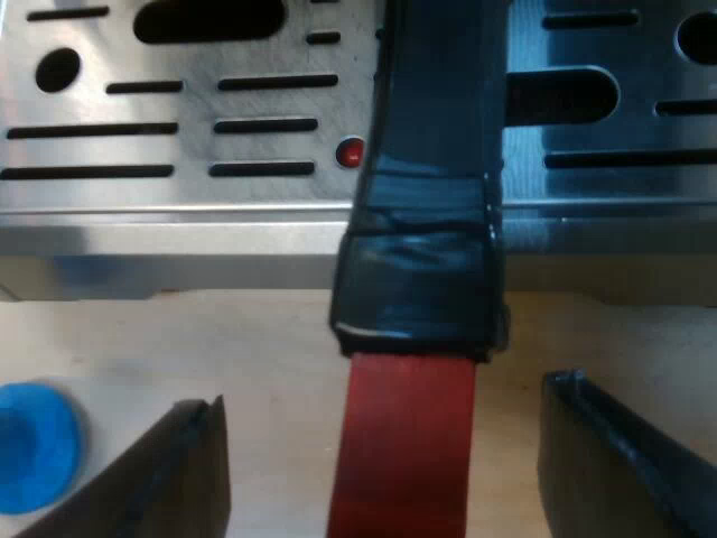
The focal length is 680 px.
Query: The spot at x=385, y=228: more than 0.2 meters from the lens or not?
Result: no
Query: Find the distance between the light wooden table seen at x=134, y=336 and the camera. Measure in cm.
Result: 28.4 centimeters
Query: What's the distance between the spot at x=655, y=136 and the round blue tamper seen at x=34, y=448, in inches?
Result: 9.5 inches
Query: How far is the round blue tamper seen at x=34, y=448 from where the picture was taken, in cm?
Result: 25.7 centimeters
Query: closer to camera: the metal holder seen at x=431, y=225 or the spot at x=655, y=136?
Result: the metal holder seen at x=431, y=225
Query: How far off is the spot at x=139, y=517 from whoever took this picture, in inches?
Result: 3.2 inches
